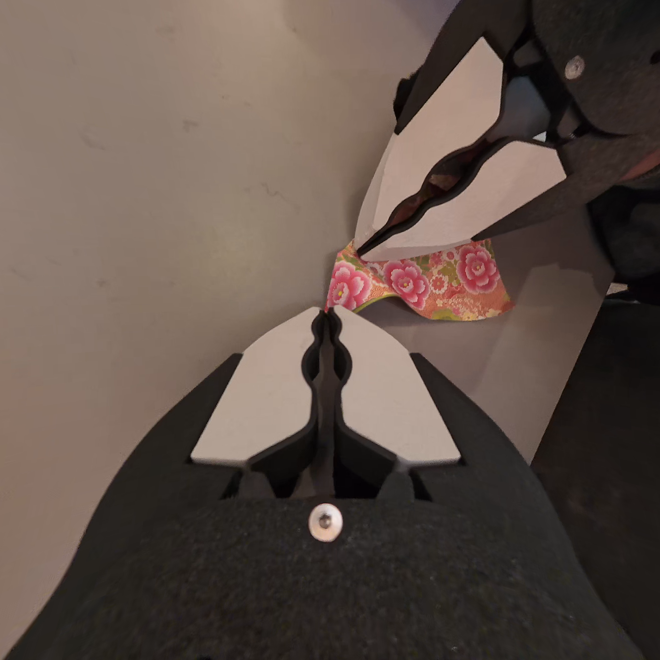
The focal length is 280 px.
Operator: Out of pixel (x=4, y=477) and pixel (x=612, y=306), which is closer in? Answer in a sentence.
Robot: Pixel (x=4, y=477) is closest.
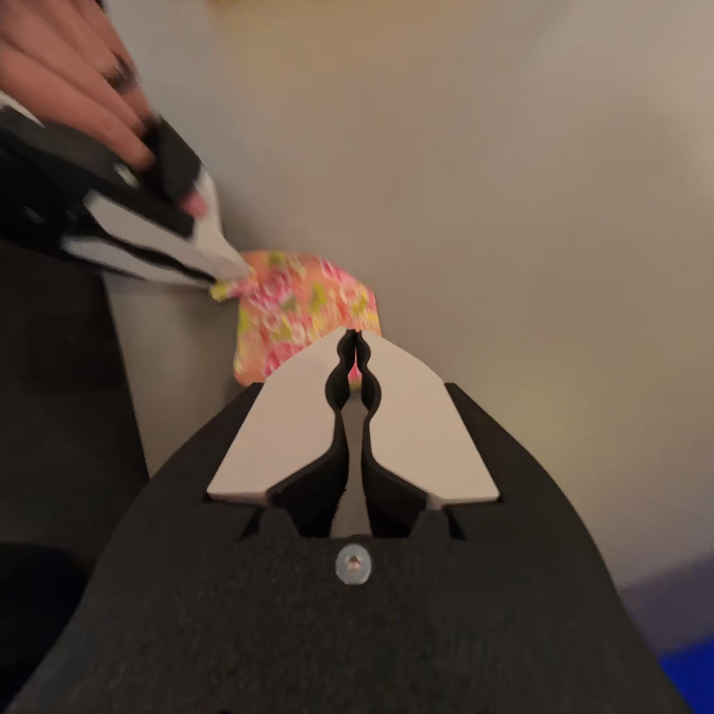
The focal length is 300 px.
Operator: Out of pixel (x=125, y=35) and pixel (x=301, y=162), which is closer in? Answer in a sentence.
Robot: Pixel (x=301, y=162) is closest.
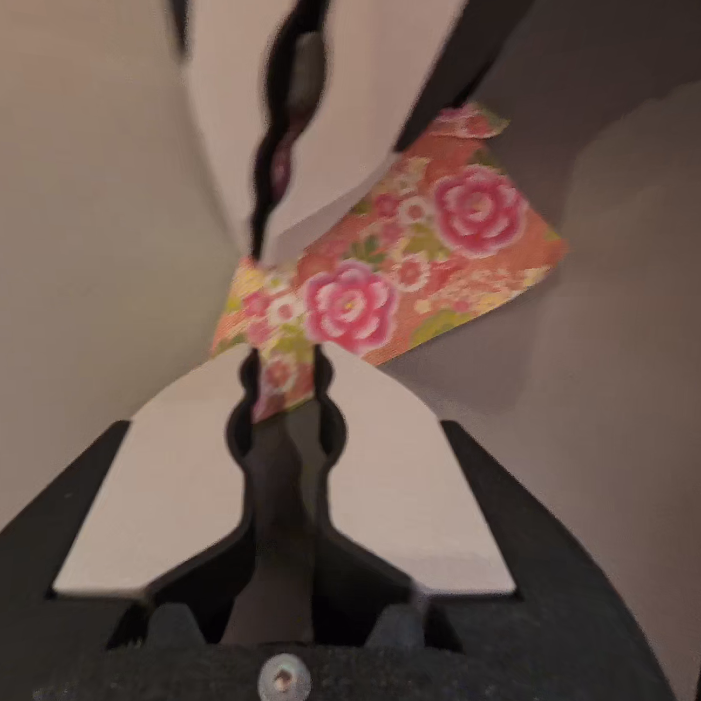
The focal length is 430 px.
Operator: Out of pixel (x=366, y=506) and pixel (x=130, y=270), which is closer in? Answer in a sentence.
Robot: Pixel (x=366, y=506) is closest.
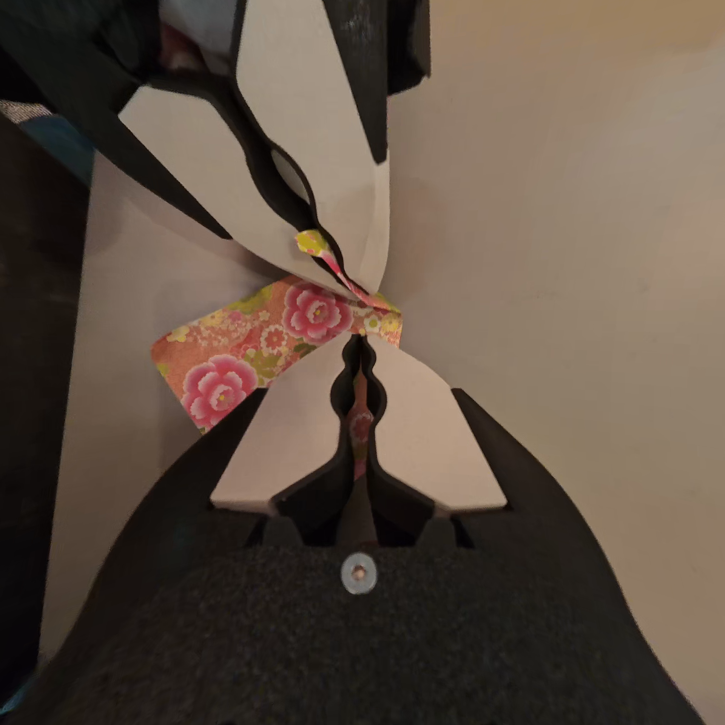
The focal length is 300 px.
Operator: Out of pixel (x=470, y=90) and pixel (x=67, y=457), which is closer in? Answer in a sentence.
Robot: Pixel (x=67, y=457) is closest.
